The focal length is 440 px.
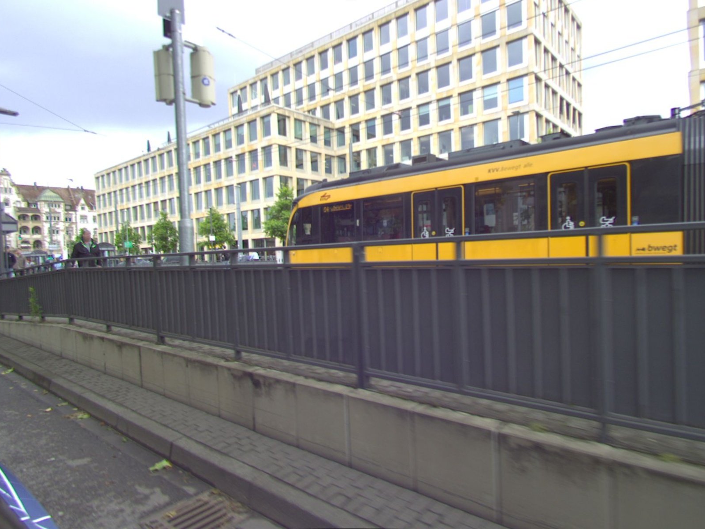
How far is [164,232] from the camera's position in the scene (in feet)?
195

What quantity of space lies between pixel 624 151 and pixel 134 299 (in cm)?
895

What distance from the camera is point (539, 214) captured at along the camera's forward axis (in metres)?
9.64

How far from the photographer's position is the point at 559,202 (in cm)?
944

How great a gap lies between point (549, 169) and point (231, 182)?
180 feet

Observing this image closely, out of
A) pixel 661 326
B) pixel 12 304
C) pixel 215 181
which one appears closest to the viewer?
pixel 661 326

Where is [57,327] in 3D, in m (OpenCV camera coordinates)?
(-4.34, 0.90, 6.50)

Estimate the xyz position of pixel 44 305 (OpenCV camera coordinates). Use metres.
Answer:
(-5.17, 0.66, 7.39)

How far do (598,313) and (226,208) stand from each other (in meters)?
62.6

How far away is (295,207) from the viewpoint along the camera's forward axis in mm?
14938

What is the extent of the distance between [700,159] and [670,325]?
8232 millimetres

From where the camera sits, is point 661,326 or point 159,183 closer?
point 661,326

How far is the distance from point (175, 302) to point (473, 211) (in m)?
7.93

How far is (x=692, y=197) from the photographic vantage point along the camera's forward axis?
8073 millimetres

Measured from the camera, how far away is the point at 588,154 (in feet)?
29.6

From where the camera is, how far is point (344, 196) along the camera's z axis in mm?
13366

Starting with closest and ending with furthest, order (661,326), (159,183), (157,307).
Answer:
(661,326) < (157,307) < (159,183)

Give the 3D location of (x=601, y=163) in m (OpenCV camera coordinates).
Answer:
(4.99, -1.96, 8.79)

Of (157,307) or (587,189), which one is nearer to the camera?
(157,307)

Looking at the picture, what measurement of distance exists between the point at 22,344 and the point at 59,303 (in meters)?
1.65

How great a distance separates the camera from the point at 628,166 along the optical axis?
861 centimetres

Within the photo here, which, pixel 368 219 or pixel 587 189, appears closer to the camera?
pixel 587 189

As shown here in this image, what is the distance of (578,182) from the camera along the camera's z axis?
9121 mm
